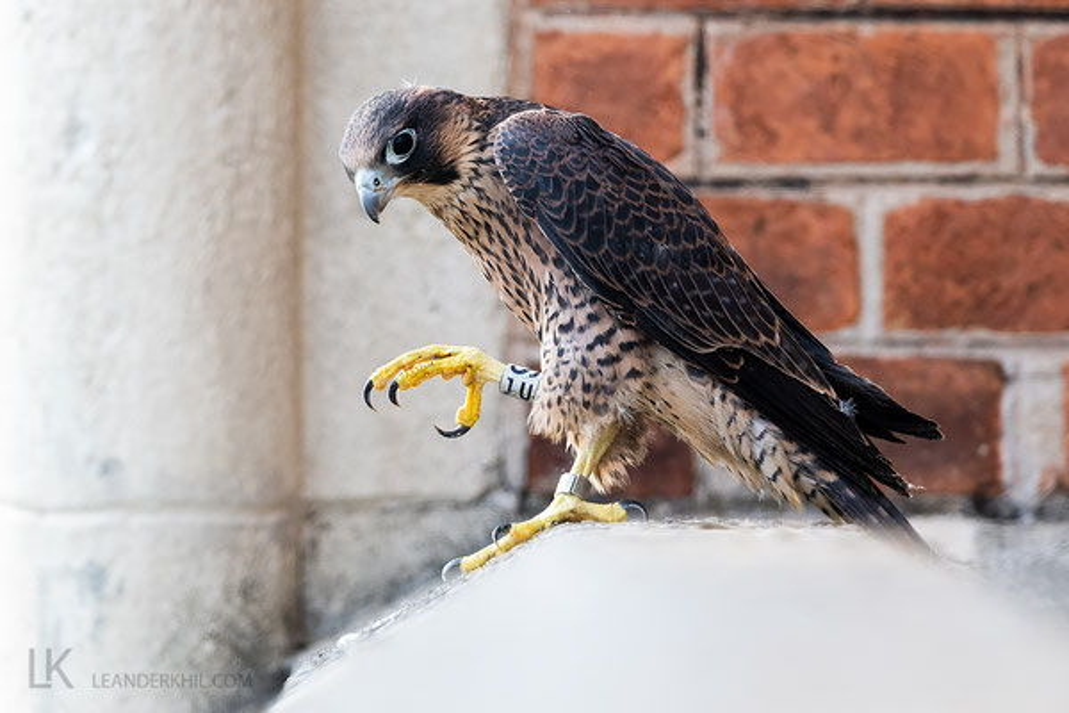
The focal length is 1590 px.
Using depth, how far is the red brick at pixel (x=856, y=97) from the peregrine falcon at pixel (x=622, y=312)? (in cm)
34.2
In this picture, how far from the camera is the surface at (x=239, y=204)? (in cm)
114.4
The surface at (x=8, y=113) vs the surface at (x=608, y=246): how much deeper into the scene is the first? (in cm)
17.2
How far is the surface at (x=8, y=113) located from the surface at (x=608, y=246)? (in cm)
46.6
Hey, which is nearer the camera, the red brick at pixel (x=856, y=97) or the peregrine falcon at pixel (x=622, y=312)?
peregrine falcon
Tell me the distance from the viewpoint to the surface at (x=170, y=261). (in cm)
112.9
